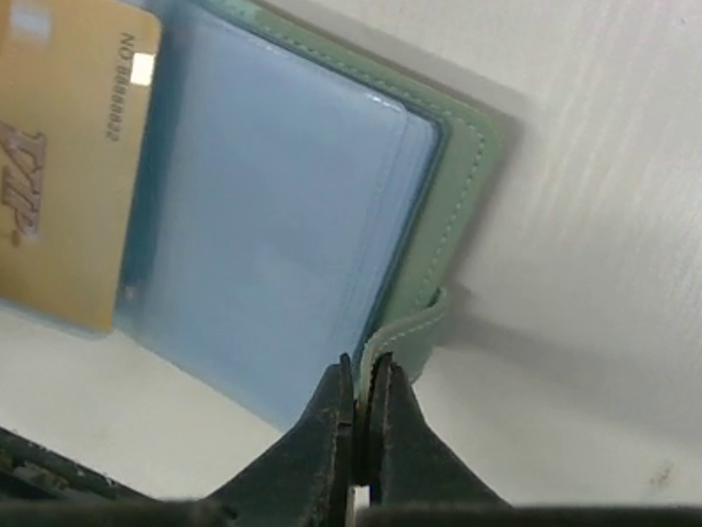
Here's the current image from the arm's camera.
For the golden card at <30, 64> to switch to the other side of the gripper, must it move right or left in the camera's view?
Right.
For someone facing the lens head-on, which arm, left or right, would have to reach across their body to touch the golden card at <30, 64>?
Left.
